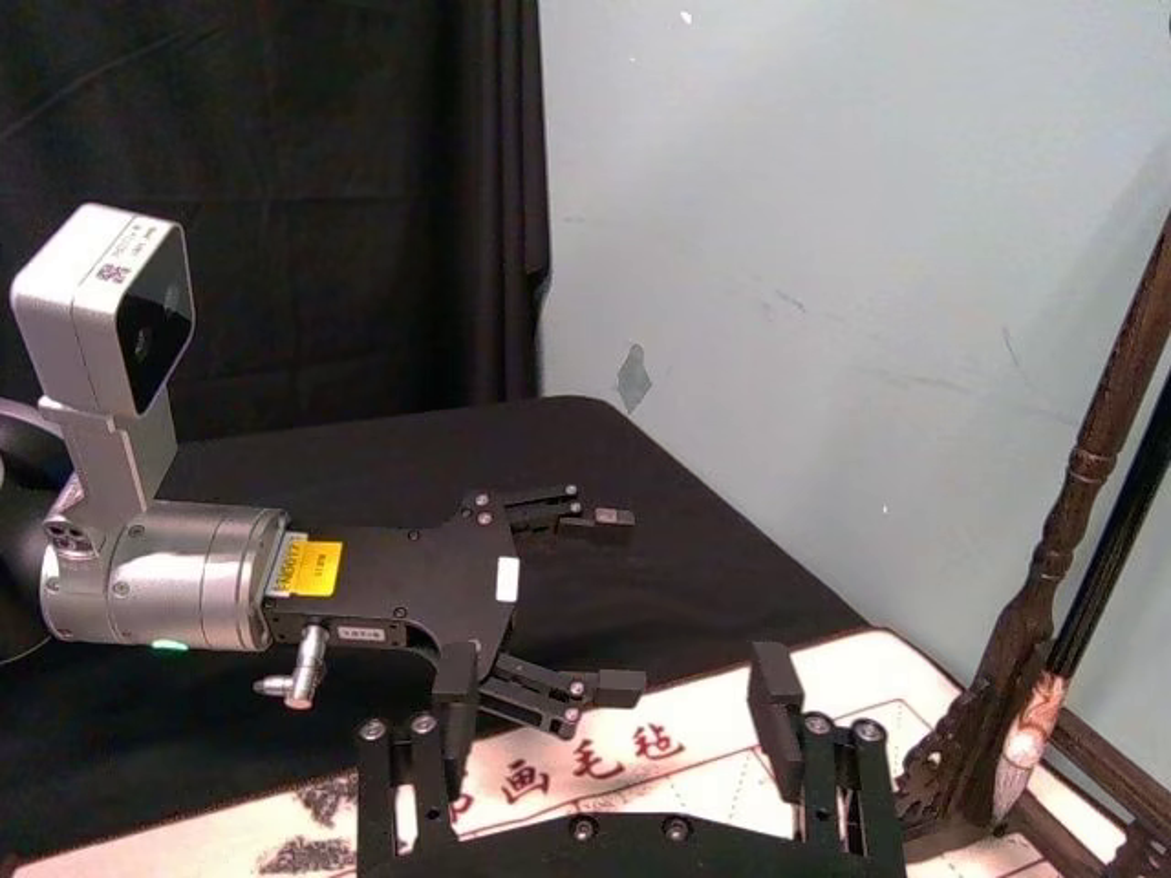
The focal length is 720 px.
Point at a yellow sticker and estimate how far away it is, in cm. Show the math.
Position in the image: (315, 566)
Edges: (304, 597), (312, 541)
Apparent size = √((312 - 304)² + (597 - 541)²) = 57 px
True size ≈ 2.4 cm
Distance from the camera = focal length × true size / apparent size = 720 × 2.4 / 57 = 30.3 cm
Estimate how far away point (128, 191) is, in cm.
72.4
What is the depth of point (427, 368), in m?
0.982
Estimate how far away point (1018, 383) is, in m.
0.379
